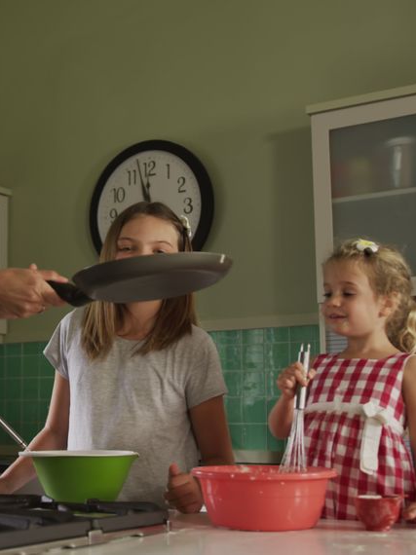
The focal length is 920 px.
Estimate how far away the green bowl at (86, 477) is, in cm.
132.1
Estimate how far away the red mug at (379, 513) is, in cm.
120.7
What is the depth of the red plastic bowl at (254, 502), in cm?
119.4
